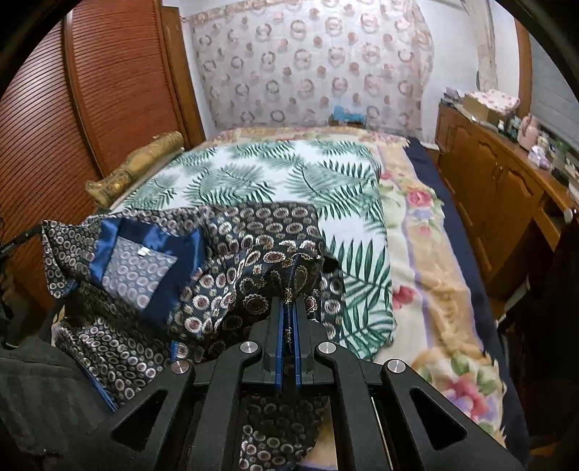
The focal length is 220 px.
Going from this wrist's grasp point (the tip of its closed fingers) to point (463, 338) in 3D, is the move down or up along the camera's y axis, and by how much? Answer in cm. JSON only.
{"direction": "down", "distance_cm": 16.3}

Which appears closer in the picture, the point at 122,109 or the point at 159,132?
the point at 122,109

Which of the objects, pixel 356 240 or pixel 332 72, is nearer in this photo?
pixel 356 240

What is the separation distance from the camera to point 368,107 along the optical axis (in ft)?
5.612

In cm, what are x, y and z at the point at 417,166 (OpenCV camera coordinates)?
(64.1, -39.9, 92.5)

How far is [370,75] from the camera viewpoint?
148.3 centimetres

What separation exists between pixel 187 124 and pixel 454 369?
188.8 cm

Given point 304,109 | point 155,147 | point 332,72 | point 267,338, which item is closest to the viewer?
point 267,338

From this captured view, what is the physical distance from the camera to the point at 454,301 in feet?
1.370

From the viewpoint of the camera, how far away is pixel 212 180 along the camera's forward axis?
39.7 centimetres

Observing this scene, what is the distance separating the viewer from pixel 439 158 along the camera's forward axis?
1.684 metres

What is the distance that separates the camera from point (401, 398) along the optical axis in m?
0.049

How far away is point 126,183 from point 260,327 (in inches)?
21.62

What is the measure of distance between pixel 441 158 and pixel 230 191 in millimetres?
2139

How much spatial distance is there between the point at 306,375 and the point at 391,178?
94.8cm

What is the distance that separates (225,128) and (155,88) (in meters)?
1.329

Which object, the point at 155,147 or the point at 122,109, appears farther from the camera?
the point at 122,109

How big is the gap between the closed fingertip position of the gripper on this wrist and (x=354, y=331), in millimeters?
82

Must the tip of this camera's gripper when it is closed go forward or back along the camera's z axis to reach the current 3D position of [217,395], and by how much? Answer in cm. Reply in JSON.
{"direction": "back", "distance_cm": 7.7}

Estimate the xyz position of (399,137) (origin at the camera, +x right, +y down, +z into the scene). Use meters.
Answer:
(0.751, -0.743, 1.244)

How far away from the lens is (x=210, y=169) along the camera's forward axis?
439 millimetres

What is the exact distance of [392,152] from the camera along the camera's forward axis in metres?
1.049

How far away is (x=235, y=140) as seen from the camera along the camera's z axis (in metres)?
1.332

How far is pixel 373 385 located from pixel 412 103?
230.9 cm

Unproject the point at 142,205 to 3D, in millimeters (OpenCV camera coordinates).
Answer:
(-295, -85, 379)

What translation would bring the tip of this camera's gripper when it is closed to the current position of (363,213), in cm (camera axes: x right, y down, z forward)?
(9.8, -8.2, 15.3)

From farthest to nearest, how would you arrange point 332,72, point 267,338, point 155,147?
point 332,72
point 155,147
point 267,338
